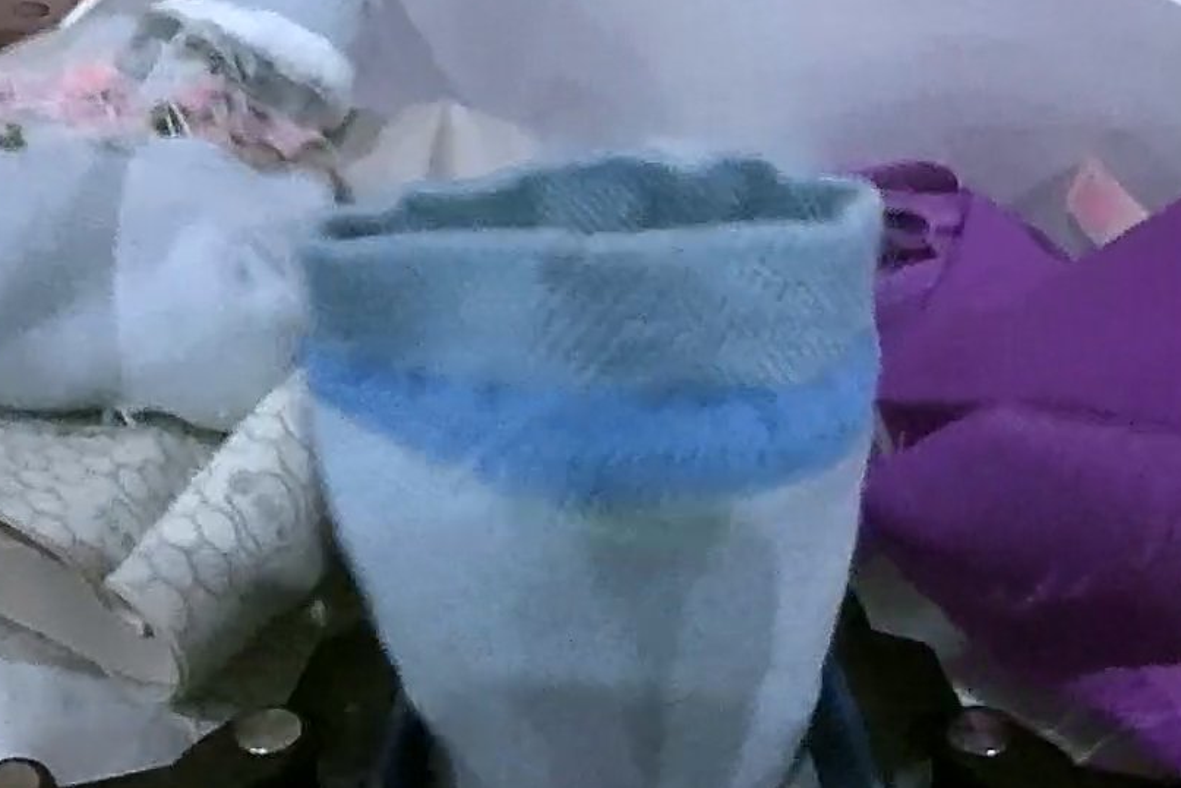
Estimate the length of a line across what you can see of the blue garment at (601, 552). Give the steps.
Physical span ≈ 4.6 cm
Edges: (341, 552), (850, 552)
Span in pixels = 850 - 341 = 509 px
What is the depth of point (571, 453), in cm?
6.7
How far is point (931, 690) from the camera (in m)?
0.085
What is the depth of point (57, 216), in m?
0.092
